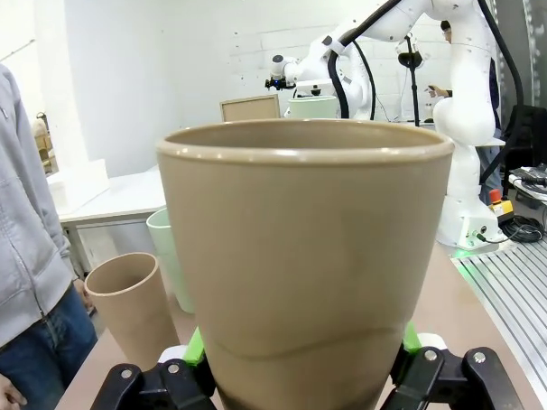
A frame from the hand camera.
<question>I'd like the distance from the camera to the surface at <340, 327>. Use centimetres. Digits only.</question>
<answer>6.8</answer>
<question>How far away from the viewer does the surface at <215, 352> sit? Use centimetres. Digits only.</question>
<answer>8.4</answer>
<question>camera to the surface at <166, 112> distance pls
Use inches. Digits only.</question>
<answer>119.8</answer>
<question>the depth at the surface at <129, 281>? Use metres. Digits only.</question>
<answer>0.359</answer>
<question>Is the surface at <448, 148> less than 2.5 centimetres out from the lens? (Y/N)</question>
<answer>N</answer>
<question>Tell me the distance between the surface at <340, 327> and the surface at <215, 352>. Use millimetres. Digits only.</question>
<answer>38</answer>
